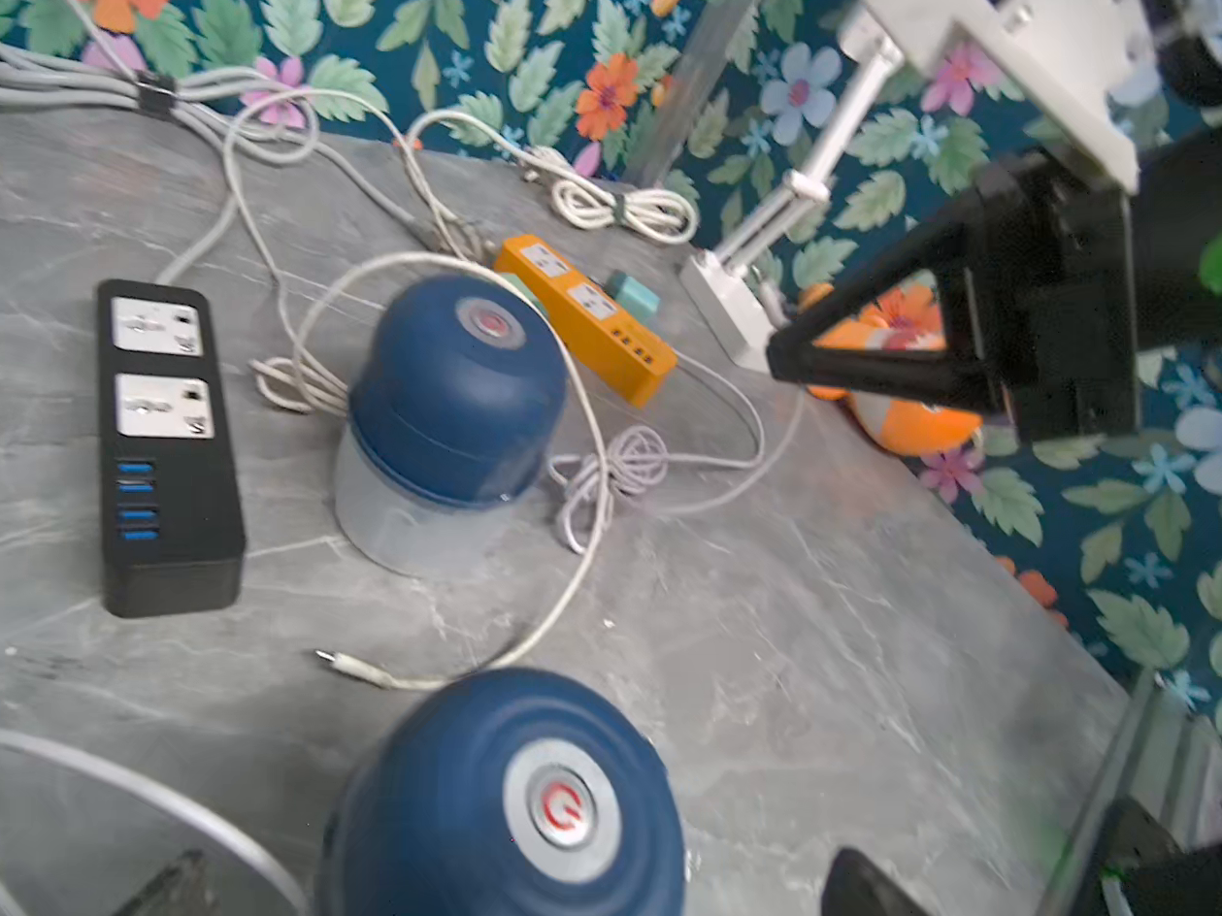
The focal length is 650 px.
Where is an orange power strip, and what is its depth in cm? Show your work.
Position in the image: (606, 337)
Edge pixels: (502, 249), (660, 385)
Span in pixels = √((660 - 502)² + (385 - 249)²) = 208 px
Physical span ≈ 15.7 cm
Distance from the camera = focal length × physical span / span in pixels = 650 × 15.7 / 208 = 49.1 cm
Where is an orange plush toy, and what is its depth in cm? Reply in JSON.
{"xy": [909, 426], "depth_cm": 60.6}
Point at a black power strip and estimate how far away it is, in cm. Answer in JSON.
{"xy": [172, 527], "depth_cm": 24.4}
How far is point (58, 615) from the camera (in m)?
0.24
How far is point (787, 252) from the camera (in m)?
0.75
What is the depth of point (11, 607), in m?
0.23
